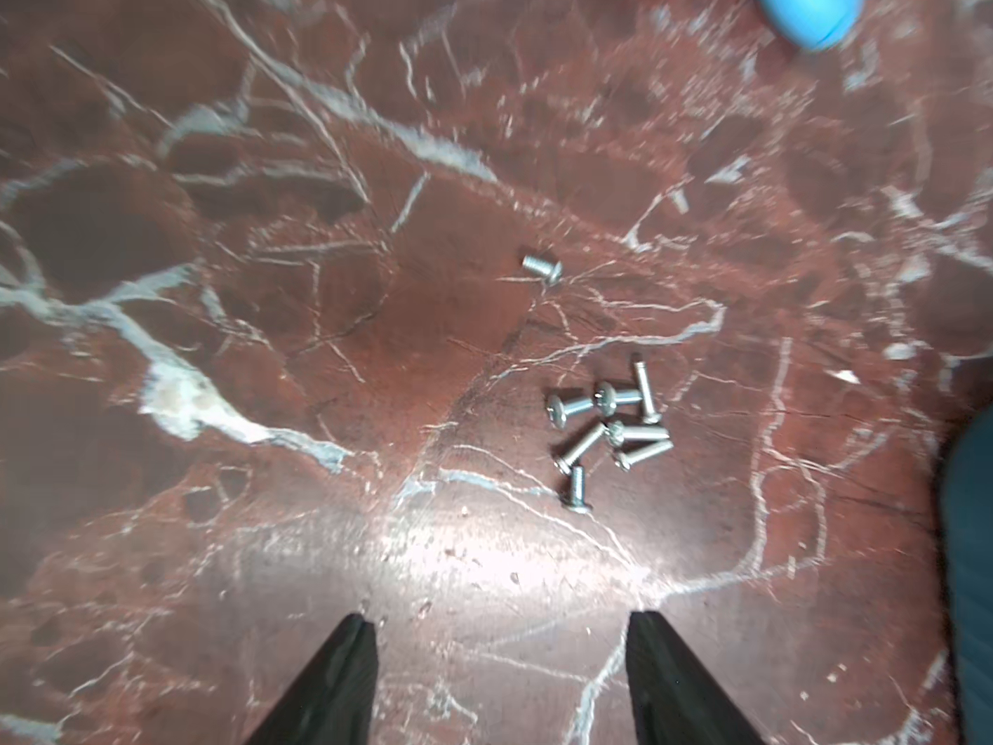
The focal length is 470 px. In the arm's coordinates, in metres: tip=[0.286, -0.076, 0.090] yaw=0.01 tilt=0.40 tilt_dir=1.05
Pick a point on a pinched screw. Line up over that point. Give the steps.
Pinched screw: pixel (621, 431)
Going straight down, the gripper lands at: (456, 485)
Error right in the image ≈ 0.060 m
Error up in the image ≈ 0.018 m
Image right, in the arm's axes = (cos(yaw), sin(yaw)) = (cos(0.01), sin(0.01)) = (1.000, 0.010)
Image up, in the arm's axes = (-sin(yaw), cos(yaw)) = (-0.010, 1.000)
Move = error right · image right + error up · image up = 0.060 · (1.000, 0.010) + 0.018 · (-0.010, 1.000) = (0.060, 0.019) m
Goal = tip + move = (0.286, -0.076) + (0.060, 0.019) = (0.346, -0.057) m
Distance to move = √(0.060² + 0.019²) = 0.063 m
Lined up before moving (within 0.02 m)? 0.063 ≥ 0.02, so no
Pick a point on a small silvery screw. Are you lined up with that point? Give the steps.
Small silvery screw: pixel (565, 460)
Going straight down, the gripper lands at: (456, 485)
Error right in the image ≈ 0.039 m
Error up in the image ≈ 0.009 m
Image right, in the arm's axes = (cos(yaw), sin(yaw)) = (cos(0.01), sin(0.01)) = (1.000, 0.010)
Image up, in the arm's axes = (-sin(yaw), cos(yaw)) = (-0.010, 1.000)
Move = error right · image right + error up · image up = 0.039 · (1.000, 0.010) + 0.009 · (-0.010, 1.000) = (0.039, 0.009) m
Goal = tip + move = (0.286, -0.076) + (0.039, 0.009) = (0.325, -0.067) m
Distance to move = √(0.039² + 0.009²) = 0.040 m
Lined up (within 0.02 m)? 0.040 ≥ 0.02, so no
